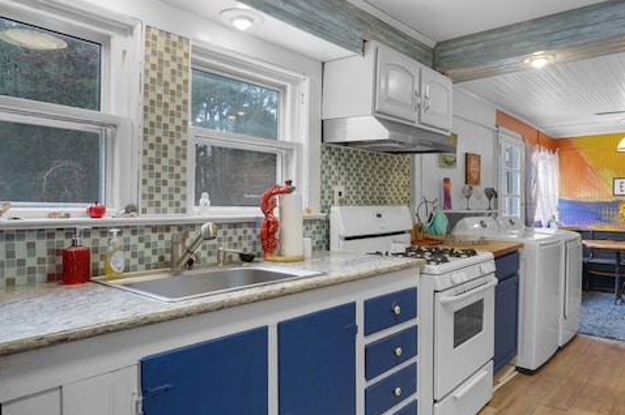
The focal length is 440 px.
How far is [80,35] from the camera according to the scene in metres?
1.82

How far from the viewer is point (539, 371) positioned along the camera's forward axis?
3135mm

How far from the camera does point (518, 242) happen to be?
3.15 meters

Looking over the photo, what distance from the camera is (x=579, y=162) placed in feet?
22.1

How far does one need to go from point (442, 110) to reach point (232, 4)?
1625mm

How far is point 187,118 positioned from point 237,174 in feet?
1.46

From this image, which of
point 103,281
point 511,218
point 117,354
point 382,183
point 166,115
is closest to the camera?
point 117,354

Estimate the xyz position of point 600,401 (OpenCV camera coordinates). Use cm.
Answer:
(180, 121, 262)

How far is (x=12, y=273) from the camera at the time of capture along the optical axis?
152cm

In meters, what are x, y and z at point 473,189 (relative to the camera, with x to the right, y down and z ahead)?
(1.67, -0.18, 4.42)

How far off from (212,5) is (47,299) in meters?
1.33

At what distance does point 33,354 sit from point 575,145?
25.1 feet

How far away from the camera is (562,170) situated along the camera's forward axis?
22.7 ft

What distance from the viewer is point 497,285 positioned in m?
2.77

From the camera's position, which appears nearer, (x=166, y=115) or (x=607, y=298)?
(x=166, y=115)

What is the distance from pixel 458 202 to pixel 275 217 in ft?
8.28

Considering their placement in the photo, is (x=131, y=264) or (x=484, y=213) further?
(x=484, y=213)

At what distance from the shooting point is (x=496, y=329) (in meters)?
2.78

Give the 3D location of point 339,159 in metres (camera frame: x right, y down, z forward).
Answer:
(0.18, -0.30, 2.77)

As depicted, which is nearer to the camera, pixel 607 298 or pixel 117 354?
pixel 117 354

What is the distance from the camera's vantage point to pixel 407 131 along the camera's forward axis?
8.58 ft

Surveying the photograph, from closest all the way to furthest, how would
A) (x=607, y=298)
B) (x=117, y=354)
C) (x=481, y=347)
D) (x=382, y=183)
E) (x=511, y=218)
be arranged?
1. (x=117, y=354)
2. (x=481, y=347)
3. (x=382, y=183)
4. (x=511, y=218)
5. (x=607, y=298)

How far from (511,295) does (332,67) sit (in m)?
1.96
